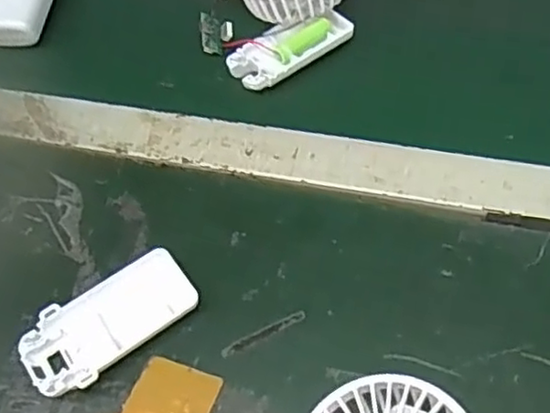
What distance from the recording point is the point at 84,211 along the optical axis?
44.0 centimetres

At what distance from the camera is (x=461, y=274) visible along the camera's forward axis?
1.276 ft

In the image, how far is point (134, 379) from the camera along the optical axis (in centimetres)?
37.7

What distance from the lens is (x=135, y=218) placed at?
0.43m

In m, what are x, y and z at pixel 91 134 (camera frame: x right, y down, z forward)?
(-0.128, -0.051, 0.467)

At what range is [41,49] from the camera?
53.2 centimetres

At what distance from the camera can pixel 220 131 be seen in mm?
454

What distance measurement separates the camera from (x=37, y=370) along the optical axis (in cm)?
37.8

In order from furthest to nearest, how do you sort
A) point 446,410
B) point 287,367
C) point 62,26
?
point 62,26 → point 287,367 → point 446,410

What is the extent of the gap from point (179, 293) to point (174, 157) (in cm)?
10.5

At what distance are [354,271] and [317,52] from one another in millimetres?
177

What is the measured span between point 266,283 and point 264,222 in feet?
0.14

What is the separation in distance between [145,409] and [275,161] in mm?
171

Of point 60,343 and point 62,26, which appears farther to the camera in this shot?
point 62,26

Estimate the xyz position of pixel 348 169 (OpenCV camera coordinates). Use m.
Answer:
(0.048, -0.024, 0.428)

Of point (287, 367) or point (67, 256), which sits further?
point (67, 256)

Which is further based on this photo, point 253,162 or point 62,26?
point 62,26

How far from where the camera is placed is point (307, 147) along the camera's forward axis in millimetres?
438

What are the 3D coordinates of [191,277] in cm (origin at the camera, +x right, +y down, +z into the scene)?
(-4.9, 4.2, 39.8)

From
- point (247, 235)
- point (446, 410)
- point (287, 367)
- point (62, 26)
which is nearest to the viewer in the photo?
point (446, 410)

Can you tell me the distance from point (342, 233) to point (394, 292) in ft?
0.17

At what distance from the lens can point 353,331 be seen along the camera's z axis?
378 millimetres

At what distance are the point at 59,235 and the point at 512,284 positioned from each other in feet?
0.93
